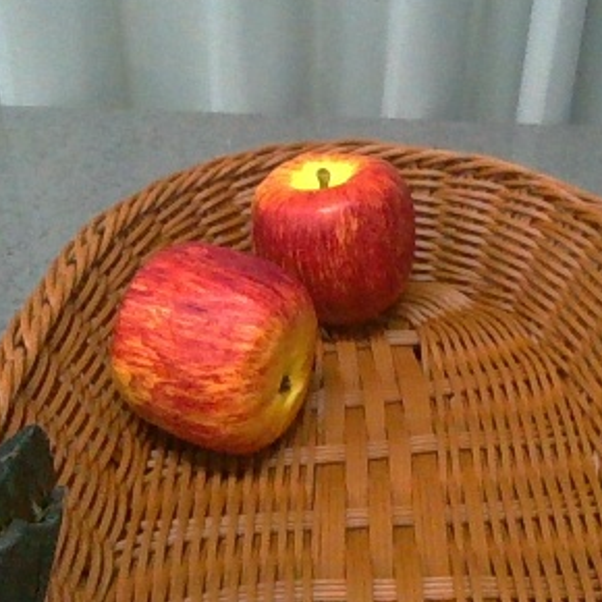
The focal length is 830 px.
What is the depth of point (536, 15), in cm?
59.7
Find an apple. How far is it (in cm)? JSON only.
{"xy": [214, 343], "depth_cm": 25.9}
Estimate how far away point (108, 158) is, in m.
0.551
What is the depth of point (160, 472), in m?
0.289
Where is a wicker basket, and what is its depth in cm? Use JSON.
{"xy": [482, 551], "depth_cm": 26.1}
